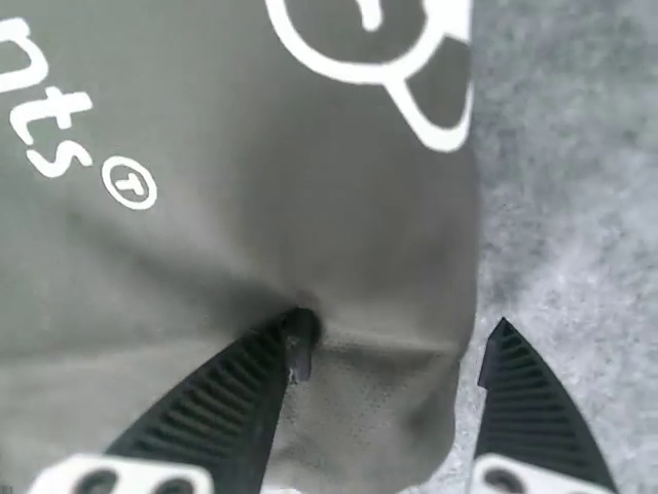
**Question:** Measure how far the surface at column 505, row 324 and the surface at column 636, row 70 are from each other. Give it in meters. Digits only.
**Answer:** 0.067

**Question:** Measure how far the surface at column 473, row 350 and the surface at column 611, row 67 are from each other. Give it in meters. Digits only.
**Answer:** 0.076

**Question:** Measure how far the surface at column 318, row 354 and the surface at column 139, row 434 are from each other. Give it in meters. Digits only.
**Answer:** 0.058

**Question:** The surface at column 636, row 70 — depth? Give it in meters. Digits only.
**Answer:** 0.102

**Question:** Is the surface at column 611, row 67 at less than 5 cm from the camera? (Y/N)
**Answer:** N

